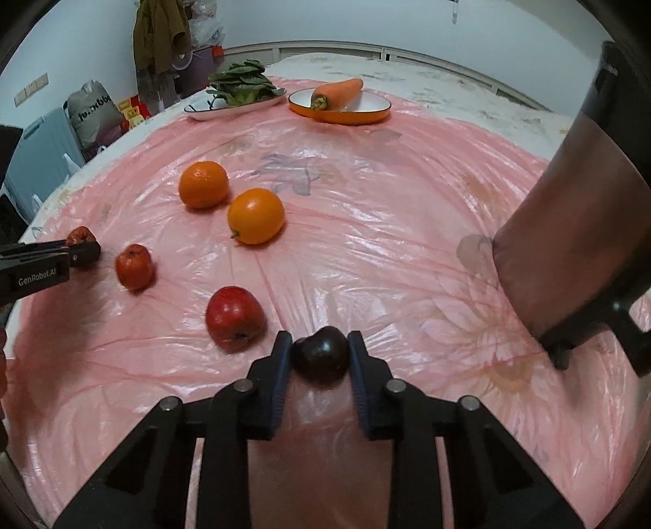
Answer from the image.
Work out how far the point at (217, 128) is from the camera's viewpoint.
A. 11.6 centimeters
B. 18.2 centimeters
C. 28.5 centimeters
C. 28.5 centimeters
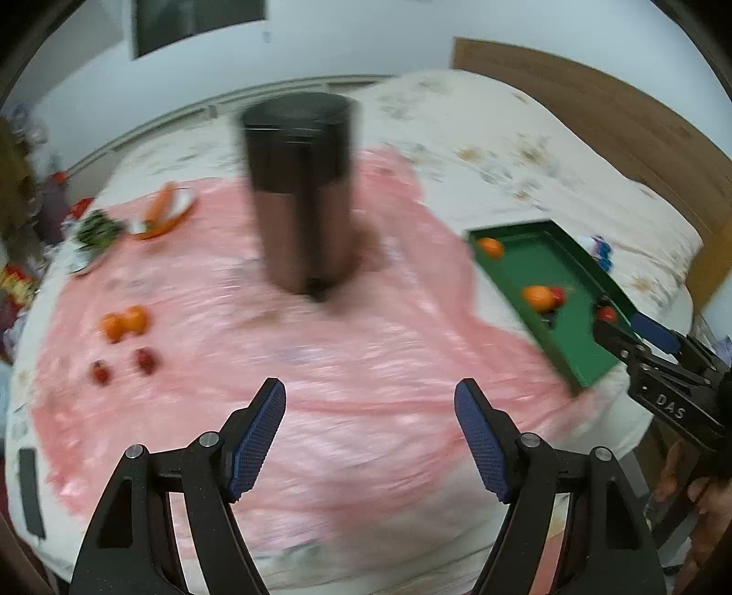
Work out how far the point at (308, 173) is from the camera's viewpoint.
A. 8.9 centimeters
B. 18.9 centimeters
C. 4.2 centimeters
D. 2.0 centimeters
B. 18.9 centimeters
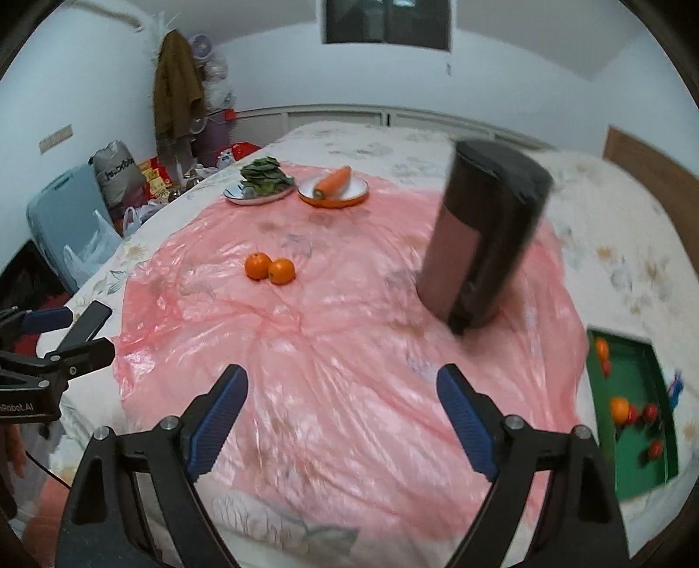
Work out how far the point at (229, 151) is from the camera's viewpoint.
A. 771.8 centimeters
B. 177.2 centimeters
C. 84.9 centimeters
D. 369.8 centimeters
B. 177.2 centimeters
